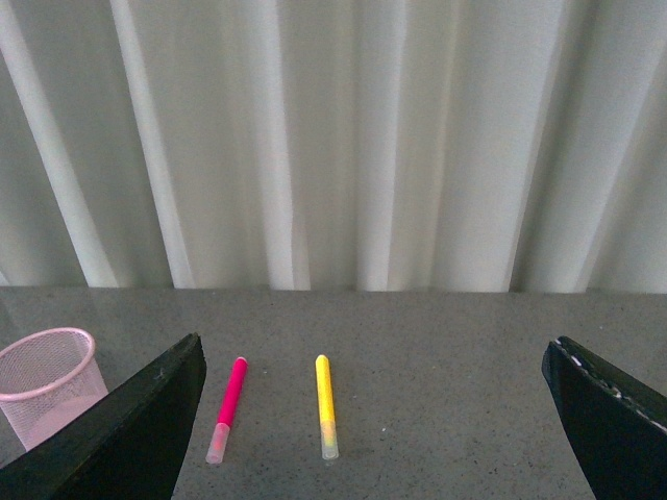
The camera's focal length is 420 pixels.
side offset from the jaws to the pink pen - Left: 12 cm
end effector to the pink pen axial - 21 cm
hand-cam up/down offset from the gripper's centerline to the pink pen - Down: 29 cm
